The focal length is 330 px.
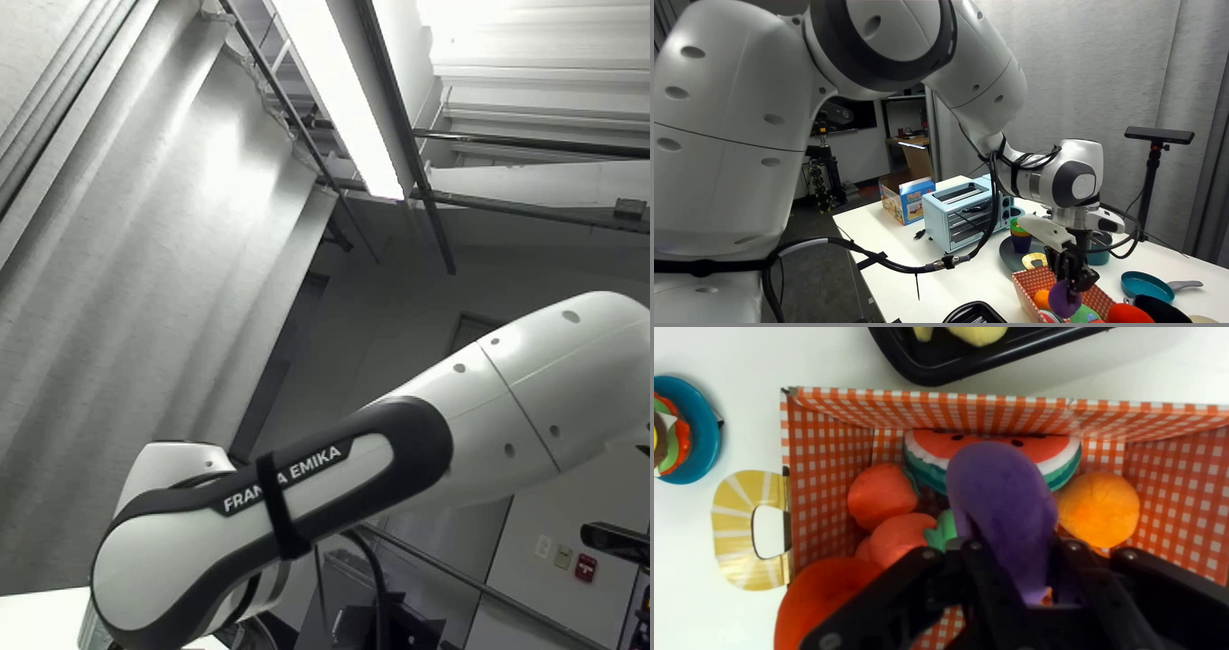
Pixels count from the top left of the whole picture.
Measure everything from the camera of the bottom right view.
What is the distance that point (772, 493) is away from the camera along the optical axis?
0.653 feet

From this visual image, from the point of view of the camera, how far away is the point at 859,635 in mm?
84

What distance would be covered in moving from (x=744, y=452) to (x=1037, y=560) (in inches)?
11.32

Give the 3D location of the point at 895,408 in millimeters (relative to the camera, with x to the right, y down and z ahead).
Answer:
(-28, -48, 196)

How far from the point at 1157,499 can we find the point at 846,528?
228 millimetres

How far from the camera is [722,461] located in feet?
1.02

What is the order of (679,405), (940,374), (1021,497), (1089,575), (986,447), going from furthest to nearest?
(679,405), (940,374), (986,447), (1021,497), (1089,575)

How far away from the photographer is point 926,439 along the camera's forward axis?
0.24 m

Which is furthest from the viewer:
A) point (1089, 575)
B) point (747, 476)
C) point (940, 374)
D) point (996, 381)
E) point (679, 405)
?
point (679, 405)

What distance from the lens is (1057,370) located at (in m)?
0.26

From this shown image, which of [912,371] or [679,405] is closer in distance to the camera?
[912,371]

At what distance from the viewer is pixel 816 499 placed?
22.3 cm

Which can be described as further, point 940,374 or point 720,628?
point 720,628

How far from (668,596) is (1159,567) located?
441mm

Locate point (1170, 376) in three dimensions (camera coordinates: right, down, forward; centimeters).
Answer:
(17.3, -8.6, 25.0)

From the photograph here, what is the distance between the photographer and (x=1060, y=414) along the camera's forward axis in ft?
0.60

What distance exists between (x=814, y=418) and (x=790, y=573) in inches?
4.01

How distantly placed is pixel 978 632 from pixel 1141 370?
0.831 ft

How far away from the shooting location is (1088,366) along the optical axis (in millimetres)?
256

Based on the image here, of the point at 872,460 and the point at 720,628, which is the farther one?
the point at 720,628

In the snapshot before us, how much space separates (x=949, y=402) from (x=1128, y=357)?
165mm

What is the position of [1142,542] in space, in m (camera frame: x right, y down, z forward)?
(0.146, 0.039, 0.242)

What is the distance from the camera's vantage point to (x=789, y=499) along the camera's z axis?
0.665 feet
